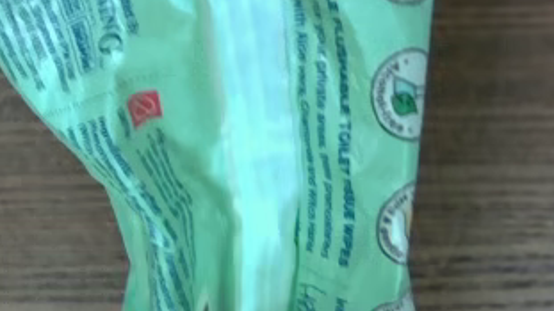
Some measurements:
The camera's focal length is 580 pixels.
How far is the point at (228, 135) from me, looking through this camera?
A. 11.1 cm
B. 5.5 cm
A
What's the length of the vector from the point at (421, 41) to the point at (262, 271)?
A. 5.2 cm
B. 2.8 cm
A
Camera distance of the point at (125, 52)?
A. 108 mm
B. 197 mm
A
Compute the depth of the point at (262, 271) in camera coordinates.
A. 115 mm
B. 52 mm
A
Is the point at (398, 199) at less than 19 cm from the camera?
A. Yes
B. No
A
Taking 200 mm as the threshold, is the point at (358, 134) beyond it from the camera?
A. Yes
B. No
B
